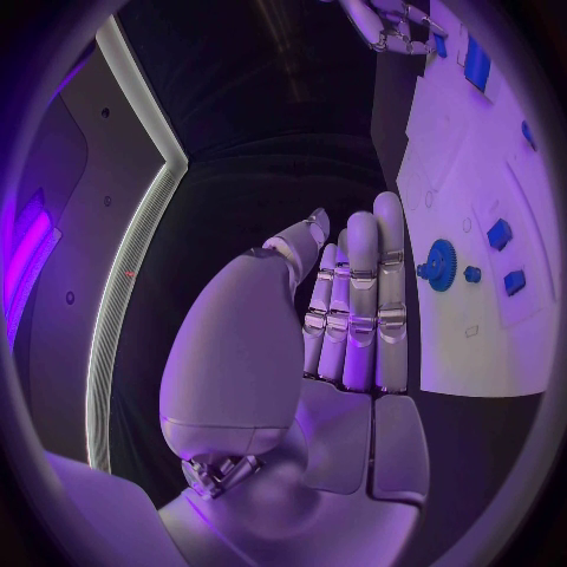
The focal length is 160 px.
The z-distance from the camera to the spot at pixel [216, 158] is 114 cm.
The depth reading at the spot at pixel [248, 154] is 103 cm.
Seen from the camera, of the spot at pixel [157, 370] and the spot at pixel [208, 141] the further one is the spot at pixel [208, 141].
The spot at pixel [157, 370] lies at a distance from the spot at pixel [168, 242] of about 69 cm.
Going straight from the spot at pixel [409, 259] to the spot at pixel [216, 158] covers 146 cm.
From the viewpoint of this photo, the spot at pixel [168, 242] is 95 cm away.
